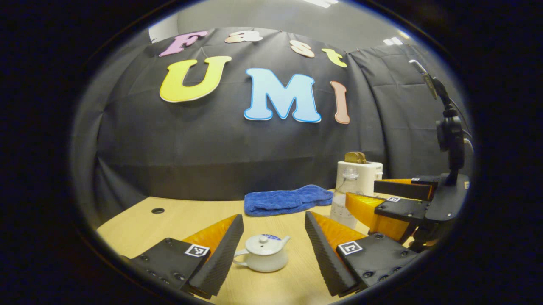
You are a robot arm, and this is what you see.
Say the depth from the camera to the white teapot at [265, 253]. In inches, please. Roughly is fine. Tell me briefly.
Estimated at 6 inches.

